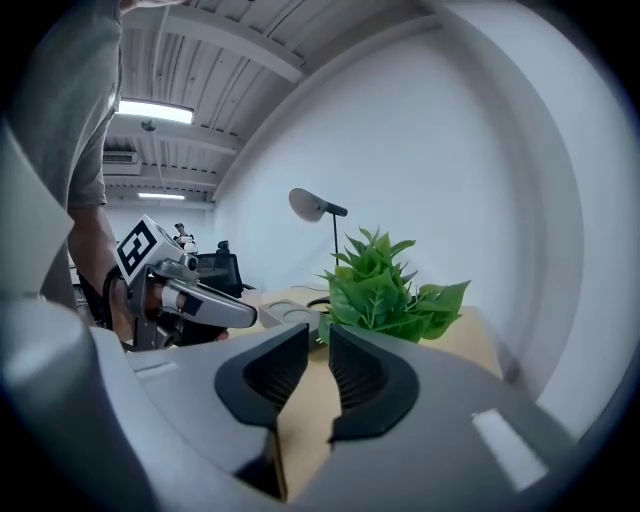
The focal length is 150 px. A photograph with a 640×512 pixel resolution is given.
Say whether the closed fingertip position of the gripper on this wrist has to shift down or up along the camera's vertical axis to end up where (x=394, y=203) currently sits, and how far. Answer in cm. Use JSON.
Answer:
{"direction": "up", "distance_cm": 29.8}

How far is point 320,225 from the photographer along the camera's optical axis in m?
1.02

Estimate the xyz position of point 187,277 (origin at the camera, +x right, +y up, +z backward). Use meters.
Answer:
(-0.179, -0.032, -0.163)

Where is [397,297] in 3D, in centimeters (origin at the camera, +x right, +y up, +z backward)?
(9.2, -5.4, -16.9)

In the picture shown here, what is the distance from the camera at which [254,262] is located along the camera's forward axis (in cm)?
179.1

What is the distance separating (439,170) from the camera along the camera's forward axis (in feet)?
1.72

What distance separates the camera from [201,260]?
1.19 metres

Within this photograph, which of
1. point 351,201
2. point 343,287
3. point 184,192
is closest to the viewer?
point 343,287

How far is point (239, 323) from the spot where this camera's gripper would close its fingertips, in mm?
90

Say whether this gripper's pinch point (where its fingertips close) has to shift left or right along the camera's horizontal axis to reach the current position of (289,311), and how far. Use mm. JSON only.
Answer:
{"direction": "left", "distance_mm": 88}

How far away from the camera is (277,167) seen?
138.7cm

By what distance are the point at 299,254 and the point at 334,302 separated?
1.01m

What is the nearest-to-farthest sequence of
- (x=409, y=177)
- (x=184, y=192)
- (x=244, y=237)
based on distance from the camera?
(x=409, y=177), (x=244, y=237), (x=184, y=192)

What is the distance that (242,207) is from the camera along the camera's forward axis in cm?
204.6

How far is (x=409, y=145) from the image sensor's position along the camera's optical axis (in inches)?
23.52

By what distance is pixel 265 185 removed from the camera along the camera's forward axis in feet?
5.11

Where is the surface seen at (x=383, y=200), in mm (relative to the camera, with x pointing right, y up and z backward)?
(319, 270, -720)

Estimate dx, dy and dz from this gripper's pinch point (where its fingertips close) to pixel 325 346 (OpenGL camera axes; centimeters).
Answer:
(1.8, -18.5, -24.4)

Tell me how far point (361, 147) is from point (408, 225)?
0.54 metres

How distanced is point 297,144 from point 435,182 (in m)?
1.15

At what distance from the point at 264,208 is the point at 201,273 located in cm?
91.6

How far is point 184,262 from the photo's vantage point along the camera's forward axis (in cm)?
16.1

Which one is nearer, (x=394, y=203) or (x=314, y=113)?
(x=394, y=203)

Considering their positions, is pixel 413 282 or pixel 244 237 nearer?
pixel 413 282

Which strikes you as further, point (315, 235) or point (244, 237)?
point (244, 237)

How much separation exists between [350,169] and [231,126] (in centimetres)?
231.7
